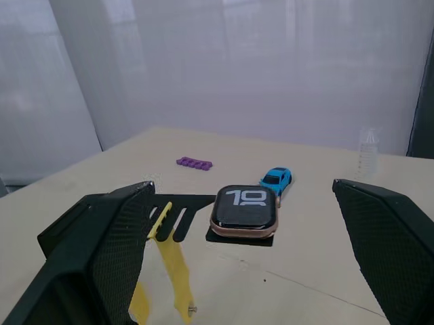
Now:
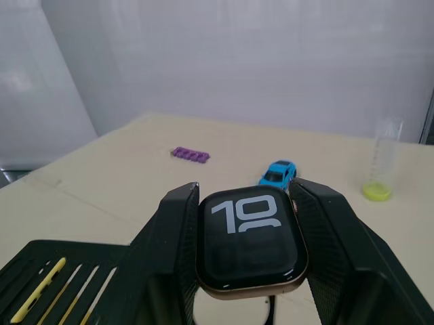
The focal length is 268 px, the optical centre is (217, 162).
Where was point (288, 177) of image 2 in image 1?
[285, 181]
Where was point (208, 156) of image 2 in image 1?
[211, 165]
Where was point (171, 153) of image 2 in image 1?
[176, 162]
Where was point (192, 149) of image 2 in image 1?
[196, 158]
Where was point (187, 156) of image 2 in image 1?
[192, 165]
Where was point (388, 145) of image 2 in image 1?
[371, 150]
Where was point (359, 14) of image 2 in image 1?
[348, 43]
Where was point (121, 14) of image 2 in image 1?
[133, 38]
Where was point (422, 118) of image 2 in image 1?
[407, 136]
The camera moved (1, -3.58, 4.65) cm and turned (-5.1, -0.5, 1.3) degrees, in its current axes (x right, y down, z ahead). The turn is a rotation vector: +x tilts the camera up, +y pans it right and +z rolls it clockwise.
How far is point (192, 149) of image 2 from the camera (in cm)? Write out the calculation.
Same point in image 1: (196, 158)
Lens distortion: small
Without the rotation = (196, 158) rotated by (5.1, 0.5, -1.3) degrees = (198, 135)
Shift in y = 135 - 149 = -14 px
Pixels from centre = 135 - 162 = -27 px
Depth = (focal length * move down - pixels from centre * move ahead) / shift = (268 * (-3.58) - (-27) * 4.65) / (-14) = (-959.44 - (-125.55)) / (-14) = -833.89 / (-14) = 59.6 cm
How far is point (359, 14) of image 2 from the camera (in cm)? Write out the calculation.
Same point in image 1: (348, 43)
Lens distortion: small
Without the rotation = (348, 43) rotated by (5.1, 0.5, -1.3) degrees = (354, 9)
Shift in x = 354 - 359 = -5 px, too small to triangulate
Depth by eye ~ 60.7 cm
